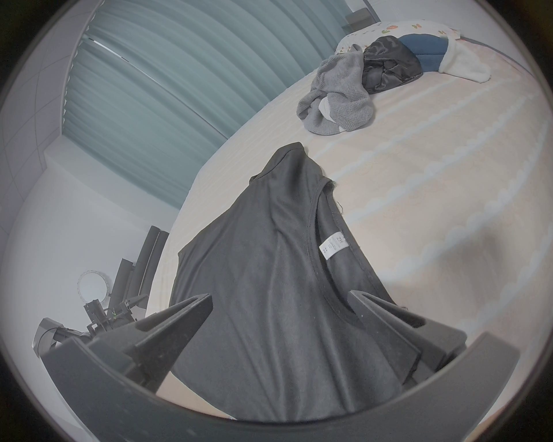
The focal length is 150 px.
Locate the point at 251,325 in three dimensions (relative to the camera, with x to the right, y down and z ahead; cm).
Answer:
(-3.3, 14.5, 17.9)

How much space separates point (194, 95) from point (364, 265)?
1743mm

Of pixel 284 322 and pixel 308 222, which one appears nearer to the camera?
pixel 284 322

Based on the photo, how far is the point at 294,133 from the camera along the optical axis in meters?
0.373

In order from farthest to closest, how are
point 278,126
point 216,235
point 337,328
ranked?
1. point 278,126
2. point 216,235
3. point 337,328

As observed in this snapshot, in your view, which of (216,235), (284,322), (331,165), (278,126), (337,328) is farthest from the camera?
(278,126)

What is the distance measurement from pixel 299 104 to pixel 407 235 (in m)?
0.402

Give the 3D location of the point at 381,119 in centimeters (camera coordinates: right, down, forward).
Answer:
(18.7, -18.0, 19.7)

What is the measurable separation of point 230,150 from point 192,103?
0.938 meters

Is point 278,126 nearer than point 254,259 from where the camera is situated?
No

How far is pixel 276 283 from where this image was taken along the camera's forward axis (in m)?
0.187

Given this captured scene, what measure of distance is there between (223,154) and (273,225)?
2.773ft

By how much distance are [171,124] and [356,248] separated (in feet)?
6.345

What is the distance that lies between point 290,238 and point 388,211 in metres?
0.127

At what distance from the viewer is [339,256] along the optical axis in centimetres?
15.1

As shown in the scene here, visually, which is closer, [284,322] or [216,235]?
[284,322]

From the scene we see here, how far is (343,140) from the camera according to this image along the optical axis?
0.779 feet

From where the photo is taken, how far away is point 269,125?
22.24 inches

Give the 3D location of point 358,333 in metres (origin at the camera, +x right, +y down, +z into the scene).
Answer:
(0.074, 0.101, 0.103)

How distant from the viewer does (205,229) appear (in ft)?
1.433

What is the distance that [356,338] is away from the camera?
10.2 cm

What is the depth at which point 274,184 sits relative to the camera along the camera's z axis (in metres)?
0.278

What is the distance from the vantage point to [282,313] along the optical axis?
162 mm
